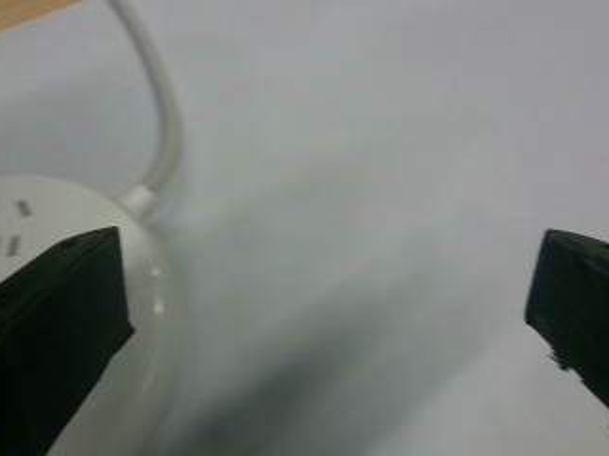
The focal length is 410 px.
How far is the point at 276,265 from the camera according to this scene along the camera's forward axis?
0.558ft

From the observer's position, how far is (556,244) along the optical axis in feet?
0.271

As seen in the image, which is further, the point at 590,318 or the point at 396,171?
the point at 396,171

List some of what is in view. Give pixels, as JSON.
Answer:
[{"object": "socket hub", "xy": [27, 247]}]

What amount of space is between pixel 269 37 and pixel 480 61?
11.9 cm

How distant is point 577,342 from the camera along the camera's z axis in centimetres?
7.9

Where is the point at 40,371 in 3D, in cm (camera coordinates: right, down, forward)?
(-4.1, 2.3, 6.3)

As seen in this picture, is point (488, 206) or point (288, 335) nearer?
point (288, 335)

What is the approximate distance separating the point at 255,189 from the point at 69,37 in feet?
0.459

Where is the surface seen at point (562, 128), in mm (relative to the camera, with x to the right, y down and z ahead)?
(132, -51, 217)

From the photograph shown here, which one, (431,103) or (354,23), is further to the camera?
(354,23)

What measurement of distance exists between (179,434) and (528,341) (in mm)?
136

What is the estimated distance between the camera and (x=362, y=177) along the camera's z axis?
19.3cm

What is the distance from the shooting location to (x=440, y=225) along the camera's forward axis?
0.185 metres

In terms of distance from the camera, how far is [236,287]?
0.539 feet

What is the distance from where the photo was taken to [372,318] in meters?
0.164

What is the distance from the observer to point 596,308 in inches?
2.93

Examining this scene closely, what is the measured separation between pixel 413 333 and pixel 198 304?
0.085 meters
